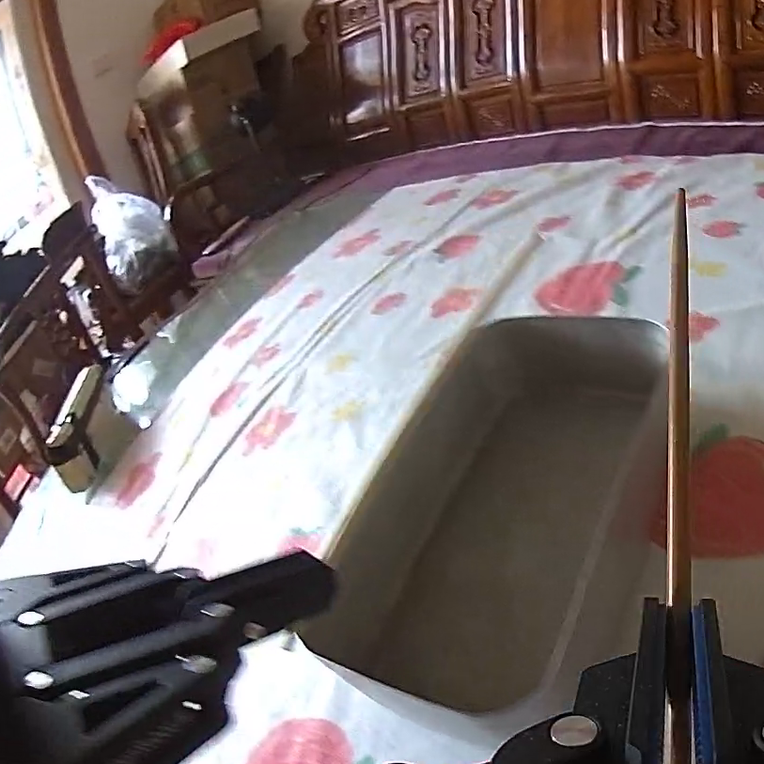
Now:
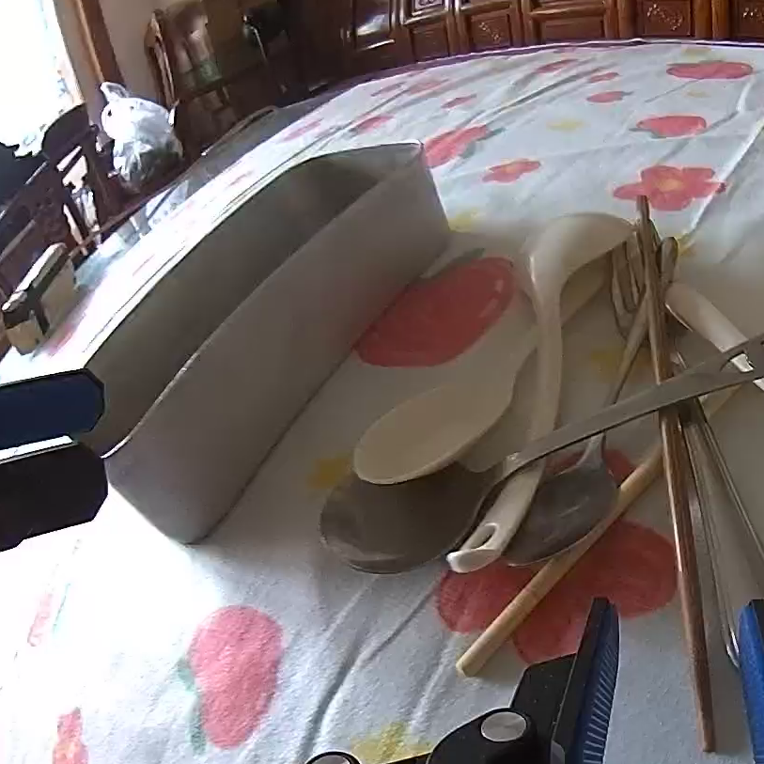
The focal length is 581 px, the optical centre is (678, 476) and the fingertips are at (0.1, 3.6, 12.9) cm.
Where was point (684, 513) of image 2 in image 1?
out of view
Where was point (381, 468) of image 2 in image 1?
out of view
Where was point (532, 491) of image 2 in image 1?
out of view
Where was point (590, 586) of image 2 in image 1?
out of view
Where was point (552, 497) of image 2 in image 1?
out of view
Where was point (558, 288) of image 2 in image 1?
out of view
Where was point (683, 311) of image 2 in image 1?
out of view
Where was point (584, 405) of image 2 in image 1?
out of view
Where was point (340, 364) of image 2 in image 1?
[646, 556]
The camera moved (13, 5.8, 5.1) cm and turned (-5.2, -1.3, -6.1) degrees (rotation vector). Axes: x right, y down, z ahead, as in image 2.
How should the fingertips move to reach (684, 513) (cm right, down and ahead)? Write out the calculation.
Match in image 1: out of view, so can't triangulate
Depth by eye: about 15.5 cm
Right of the camera = (x - centre x) * depth / focal length = (684 - 678) * 15.5 / 581 = 0.2 cm
Down from the camera = (y - centre y) * depth / focal length = (513 - 476) * 15.5 / 581 = 1.0 cm
Offset = (right, down, depth) - fingertips = (0.2, 1.0, 15.5) - (0.1, 3.6, 12.9) = (0.1, -2.6, 2.6) cm
Is that point where the fingertips would close? no
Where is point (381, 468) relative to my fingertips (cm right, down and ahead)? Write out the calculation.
Match in image 1: out of view, so can't triangulate
Depth by eye: about 15.0 cm
Right of the camera: about -8.5 cm
Down from the camera: about -0.2 cm
Offset = (right, down, depth) - fingertips = (-8.5, -0.2, 15.0) - (0.1, 3.6, 12.9) = (-8.6, -3.8, 2.1) cm
Is that point where the fingertips would close? no
